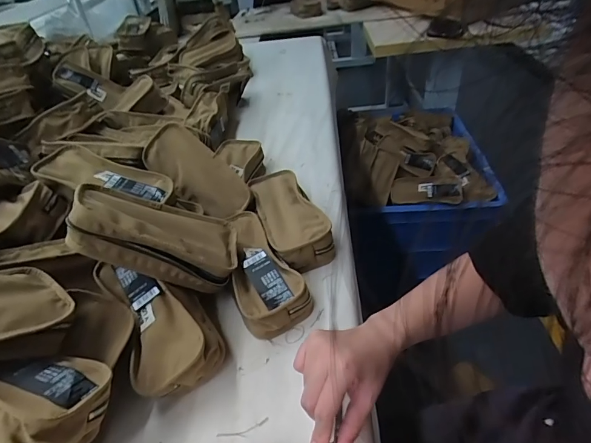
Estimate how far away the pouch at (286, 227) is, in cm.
58.1
